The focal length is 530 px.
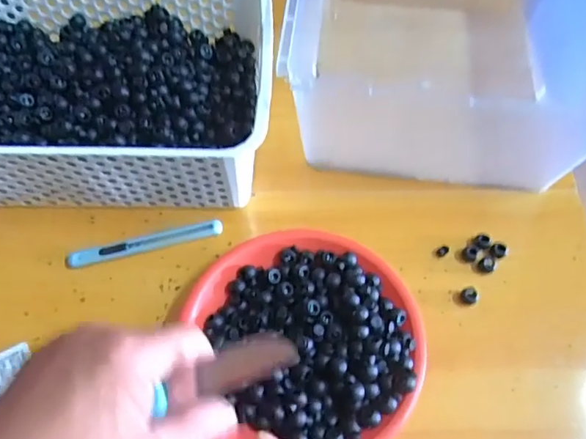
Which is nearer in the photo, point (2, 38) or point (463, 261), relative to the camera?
point (463, 261)

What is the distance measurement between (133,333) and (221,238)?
0.811ft

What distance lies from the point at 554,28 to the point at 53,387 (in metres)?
0.580

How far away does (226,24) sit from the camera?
544 mm

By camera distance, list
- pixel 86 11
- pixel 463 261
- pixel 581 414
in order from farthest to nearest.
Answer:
pixel 86 11 → pixel 463 261 → pixel 581 414

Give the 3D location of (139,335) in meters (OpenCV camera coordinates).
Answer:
(-0.074, 0.057, 0.261)

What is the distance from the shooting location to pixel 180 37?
0.523m

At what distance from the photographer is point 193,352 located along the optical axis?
0.930 ft

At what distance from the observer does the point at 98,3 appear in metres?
0.528

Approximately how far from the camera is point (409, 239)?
497 mm

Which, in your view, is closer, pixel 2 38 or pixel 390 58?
pixel 2 38

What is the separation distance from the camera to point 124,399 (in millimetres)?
244

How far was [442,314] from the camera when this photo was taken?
0.463 metres

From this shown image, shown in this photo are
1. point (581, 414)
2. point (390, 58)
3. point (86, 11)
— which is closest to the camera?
point (581, 414)

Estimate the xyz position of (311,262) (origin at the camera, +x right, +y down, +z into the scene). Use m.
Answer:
(0.017, 0.037, 0.464)

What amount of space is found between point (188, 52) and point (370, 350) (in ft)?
1.078

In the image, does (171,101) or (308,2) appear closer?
(171,101)

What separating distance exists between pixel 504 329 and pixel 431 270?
81mm

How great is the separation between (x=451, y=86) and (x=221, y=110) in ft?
0.851

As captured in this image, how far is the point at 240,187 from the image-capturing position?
0.476 meters

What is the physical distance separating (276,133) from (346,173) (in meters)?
0.081

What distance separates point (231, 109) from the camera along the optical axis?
0.514m

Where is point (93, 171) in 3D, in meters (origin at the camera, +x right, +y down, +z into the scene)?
(-0.162, -0.039, 0.440)
